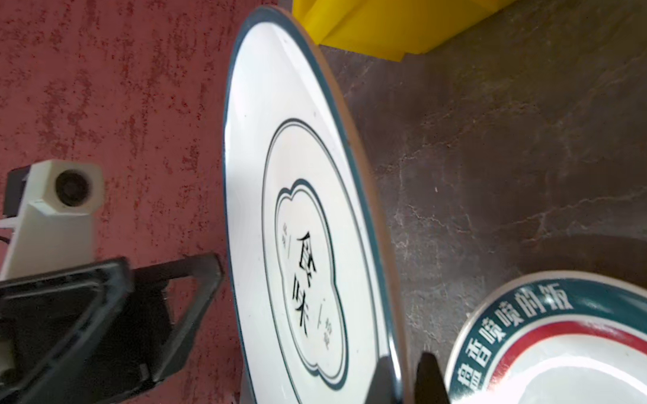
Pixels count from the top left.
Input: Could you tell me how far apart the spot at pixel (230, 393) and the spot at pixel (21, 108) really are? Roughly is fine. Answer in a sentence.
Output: My estimate is 54 cm.
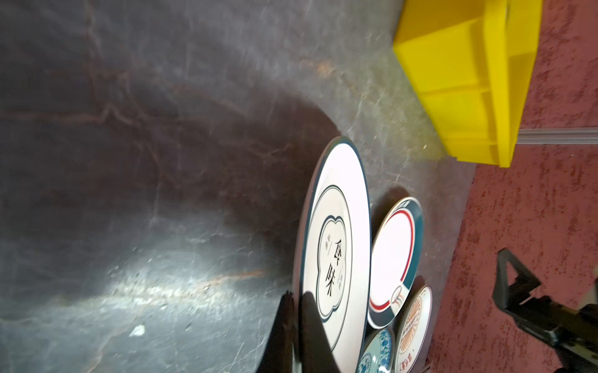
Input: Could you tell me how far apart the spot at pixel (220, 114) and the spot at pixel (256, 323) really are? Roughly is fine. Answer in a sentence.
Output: My estimate is 15 cm.
